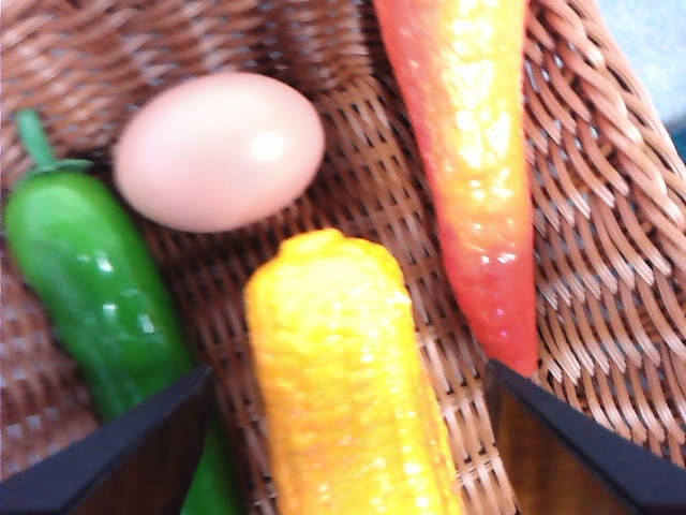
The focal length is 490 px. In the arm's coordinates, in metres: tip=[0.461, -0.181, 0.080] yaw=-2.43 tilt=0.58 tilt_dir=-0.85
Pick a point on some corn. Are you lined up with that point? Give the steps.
Corn: at (343, 376)
Going straight down, the gripper lands at: (355, 375)
Error right in the picture: about -0.003 m
Error up in the picture: about 0.000 m
Picture right, in the arm's axes = (cos(yaw), sin(yaw)) = (cos(-2.43), sin(-2.43)) = (-0.757, -0.653)
Picture up, in the arm's axes = (-sin(yaw), cos(yaw)) = (0.653, -0.757)
Move = error right * picture right + error up * picture up = -0.003 * (-0.757, -0.653) + 0.000 * (0.653, -0.757) = (0.002, 0.002) m
New position = tip + move = (0.461, -0.181) + (0.002, 0.002) = (0.463, -0.179) m
Distance to move = sqrt(0.002^2 + 0.002^2) = 0.003 m
Lined up (within 0.02 m)? 0.003 < 0.02, so yes
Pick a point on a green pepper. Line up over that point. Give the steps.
Green pepper: at (91, 279)
Going straight down, the gripper lands at: (355, 375)
Error right in the picture: about -0.071 m
Error up in the picture: about 0.025 m
Picture right, in the arm's axes = (cos(yaw), sin(yaw)) = (cos(-2.43), sin(-2.43)) = (-0.757, -0.653)
Picture up, in the arm's axes = (-sin(yaw), cos(yaw)) = (0.653, -0.757)
Move = error right * picture right + error up * picture up = -0.071 * (-0.757, -0.653) + 0.025 * (0.653, -0.757) = (0.070, 0.027) m
New position = tip + move = (0.461, -0.181) + (0.070, 0.027) = (0.531, -0.154) m
Distance to move = sqrt(0.070^2 + 0.027^2) = 0.075 m
Lined up before the move (within 0.02 m)? 0.075 >= 0.02, so no
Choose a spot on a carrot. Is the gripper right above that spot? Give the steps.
Carrot: at (472, 172)
Going straight down, the gripper lands at: (355, 375)
Error right in the picture: about 0.032 m
Error up in the picture: about 0.052 m
Picture right, in the arm's axes = (cos(yaw), sin(yaw)) = (cos(-2.43), sin(-2.43)) = (-0.757, -0.653)
Picture up, in the arm's axes = (-sin(yaw), cos(yaw)) = (0.653, -0.757)
Move = error right * picture right + error up * picture up = 0.032 * (-0.757, -0.653) + 0.052 * (0.653, -0.757) = (0.010, -0.060) m
New position = tip + move = (0.461, -0.181) + (0.010, -0.060) = (0.471, -0.241) m
Distance to move = sqrt(0.010^2 + (-0.060)^2) = 0.061 m
Lined up (within 0.02 m)? 0.061 >= 0.02, so no
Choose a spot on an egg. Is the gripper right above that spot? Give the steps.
Egg: at (220, 150)
Going straight down, the gripper lands at: (355, 375)
Error right in the picture: about -0.036 m
Error up in the picture: about 0.058 m
Picture right, in the arm's axes = (cos(yaw), sin(yaw)) = (cos(-2.43), sin(-2.43)) = (-0.757, -0.653)
Picture up, in the arm's axes = (-sin(yaw), cos(yaw)) = (0.653, -0.757)
Move = error right * picture right + error up * picture up = -0.036 * (-0.757, -0.653) + 0.058 * (0.653, -0.757) = (0.065, -0.020) m
New position = tip + move = (0.461, -0.181) + (0.065, -0.020) = (0.526, -0.201) m
Distance to move = sqrt(0.065^2 + (-0.020)^2) = 0.068 m
Lined up (within 0.02 m)? 0.068 >= 0.02, so no
